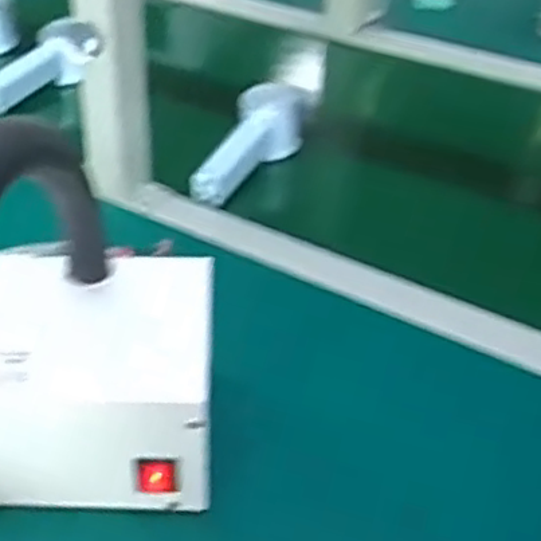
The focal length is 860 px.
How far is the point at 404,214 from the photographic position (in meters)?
1.27

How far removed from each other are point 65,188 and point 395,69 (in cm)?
82.8

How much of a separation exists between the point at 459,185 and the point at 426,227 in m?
0.07

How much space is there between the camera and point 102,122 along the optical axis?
2.456 ft

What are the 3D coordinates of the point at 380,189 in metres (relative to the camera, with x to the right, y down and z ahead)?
(0.155, -0.116, 1.276)

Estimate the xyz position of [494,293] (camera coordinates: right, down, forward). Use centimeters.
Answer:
(29.6, 3.1, 121.2)

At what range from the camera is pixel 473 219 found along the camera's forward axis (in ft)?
4.06

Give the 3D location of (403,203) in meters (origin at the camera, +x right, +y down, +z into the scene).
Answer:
(0.186, -0.096, 1.272)

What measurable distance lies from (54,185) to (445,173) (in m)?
0.85

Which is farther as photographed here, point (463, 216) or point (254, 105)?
point (463, 216)

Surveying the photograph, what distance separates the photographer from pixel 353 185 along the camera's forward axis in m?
1.29

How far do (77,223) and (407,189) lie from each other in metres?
0.82

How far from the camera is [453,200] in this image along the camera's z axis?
1.25m

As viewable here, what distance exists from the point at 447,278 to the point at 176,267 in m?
0.76

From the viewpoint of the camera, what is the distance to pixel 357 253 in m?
1.31

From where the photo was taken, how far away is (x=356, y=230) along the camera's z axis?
1299 millimetres

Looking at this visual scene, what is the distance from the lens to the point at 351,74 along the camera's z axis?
3.964 ft

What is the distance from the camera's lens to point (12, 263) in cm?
54.8

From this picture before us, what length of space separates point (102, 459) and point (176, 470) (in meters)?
0.05
